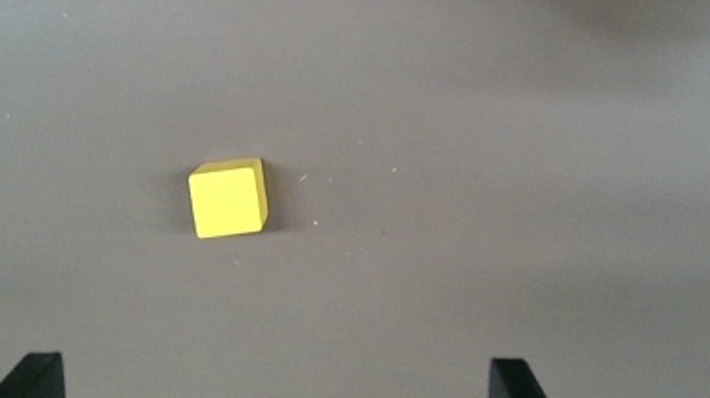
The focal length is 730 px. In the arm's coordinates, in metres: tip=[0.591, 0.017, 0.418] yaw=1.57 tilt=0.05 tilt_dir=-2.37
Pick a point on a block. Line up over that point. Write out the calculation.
Block: pixel (227, 200)
Where the gripper would land: (332, 146)
Gap right in the image ≈ -0.077 m
Gap up in the image ≈ -0.033 m
Image right, in the arm's axes = (cos(yaw), sin(yaw)) = (cos(1.57), sin(1.57)) = (0.001, 1.000)
Image up, in the arm's axes = (-sin(yaw), cos(yaw)) = (-1.000, 0.001)
Move = gap right × image right + gap up × image up = -0.077 × (0.001, 1.000) + (-0.033) × (-1.000, 0.001) = (0.033, -0.077) m
New position = tip + move = (0.591, 0.017) + (0.033, -0.077) = (0.624, -0.060) m
Distance to move = √(0.033² + (-0.077)²) = 0.084 m
Lined up before the move (within 0.02 m)? 0.084 ≥ 0.02, so no
